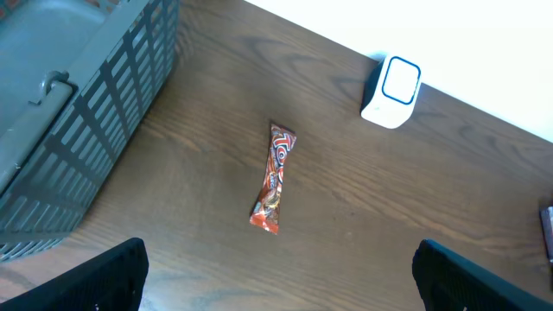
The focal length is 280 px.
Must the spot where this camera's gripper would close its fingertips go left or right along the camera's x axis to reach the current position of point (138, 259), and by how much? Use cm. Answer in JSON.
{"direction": "left", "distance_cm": 4.7}

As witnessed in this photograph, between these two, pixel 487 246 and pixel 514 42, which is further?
pixel 487 246

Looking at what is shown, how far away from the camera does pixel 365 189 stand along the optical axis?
536 mm

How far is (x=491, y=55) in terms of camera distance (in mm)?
563

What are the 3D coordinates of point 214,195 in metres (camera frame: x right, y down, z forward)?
(-0.103, 0.065, 0.456)

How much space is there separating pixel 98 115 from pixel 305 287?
0.38m

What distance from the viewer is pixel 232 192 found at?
0.47m

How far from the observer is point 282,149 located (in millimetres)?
503

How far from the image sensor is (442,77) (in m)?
0.65

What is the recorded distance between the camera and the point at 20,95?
41.3 centimetres

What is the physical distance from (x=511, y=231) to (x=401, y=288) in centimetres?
31.7

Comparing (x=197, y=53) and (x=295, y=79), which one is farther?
(x=295, y=79)

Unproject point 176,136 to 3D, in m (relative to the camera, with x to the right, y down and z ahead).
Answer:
(-0.170, -0.031, 0.468)

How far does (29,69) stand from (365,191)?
1.946ft

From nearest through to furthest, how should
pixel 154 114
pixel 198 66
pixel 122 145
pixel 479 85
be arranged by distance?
1. pixel 122 145
2. pixel 154 114
3. pixel 198 66
4. pixel 479 85

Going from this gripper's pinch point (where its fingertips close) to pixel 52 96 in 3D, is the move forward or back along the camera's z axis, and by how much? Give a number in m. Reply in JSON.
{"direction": "forward", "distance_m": 0.104}

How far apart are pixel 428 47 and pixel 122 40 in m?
0.58

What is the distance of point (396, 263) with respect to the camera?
0.51 meters

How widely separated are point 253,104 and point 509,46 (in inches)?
19.83

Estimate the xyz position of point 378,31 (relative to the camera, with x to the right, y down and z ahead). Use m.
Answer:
(0.209, -0.260, 0.584)

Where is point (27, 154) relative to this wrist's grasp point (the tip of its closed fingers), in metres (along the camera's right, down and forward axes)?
(-0.168, -0.035, 0.091)

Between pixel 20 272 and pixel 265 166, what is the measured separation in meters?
0.36

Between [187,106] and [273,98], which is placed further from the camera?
[273,98]

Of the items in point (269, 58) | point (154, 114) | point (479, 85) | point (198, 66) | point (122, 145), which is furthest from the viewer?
point (479, 85)

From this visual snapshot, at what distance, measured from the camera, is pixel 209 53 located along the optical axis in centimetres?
53.6

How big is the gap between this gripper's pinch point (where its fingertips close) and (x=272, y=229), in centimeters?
37.6

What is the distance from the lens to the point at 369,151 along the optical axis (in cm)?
56.6
